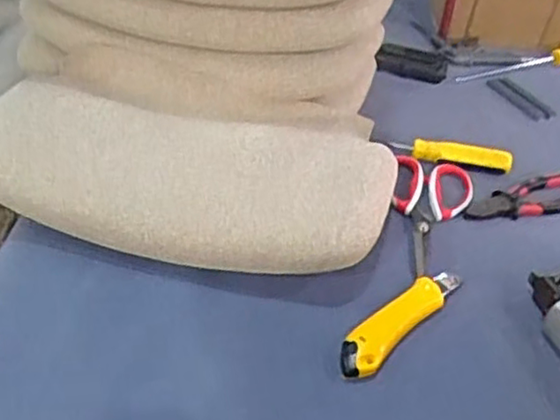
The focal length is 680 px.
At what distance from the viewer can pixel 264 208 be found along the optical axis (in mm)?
642

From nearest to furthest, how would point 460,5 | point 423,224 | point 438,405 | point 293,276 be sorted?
point 438,405 → point 293,276 → point 423,224 → point 460,5

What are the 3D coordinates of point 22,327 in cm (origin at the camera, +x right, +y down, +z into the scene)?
(-22.5, 10.3, 59.0)

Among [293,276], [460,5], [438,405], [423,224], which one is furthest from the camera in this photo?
[460,5]

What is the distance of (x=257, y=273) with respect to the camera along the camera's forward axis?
0.63 metres

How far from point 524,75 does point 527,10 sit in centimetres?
10.2

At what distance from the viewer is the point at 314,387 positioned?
0.57 meters

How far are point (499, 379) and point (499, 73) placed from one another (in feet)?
1.73

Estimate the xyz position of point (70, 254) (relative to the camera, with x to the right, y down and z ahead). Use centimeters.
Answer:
(-20.6, 4.4, 66.3)

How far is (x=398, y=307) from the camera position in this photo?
62.7 cm

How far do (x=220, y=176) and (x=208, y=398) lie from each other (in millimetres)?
216

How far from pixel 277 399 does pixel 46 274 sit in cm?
25.3

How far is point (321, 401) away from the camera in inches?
21.99

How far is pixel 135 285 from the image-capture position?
2.069ft

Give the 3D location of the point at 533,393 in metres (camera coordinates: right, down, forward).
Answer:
(0.215, 0.157, 0.592)

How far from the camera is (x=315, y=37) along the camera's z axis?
72.5cm

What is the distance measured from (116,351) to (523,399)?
0.35 meters

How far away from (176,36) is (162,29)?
0.70 inches

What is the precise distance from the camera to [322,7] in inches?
27.87

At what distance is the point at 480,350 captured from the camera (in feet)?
2.04

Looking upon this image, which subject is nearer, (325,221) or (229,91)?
(325,221)

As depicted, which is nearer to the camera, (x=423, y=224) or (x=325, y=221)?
(x=325, y=221)

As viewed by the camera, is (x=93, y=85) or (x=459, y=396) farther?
(x=93, y=85)
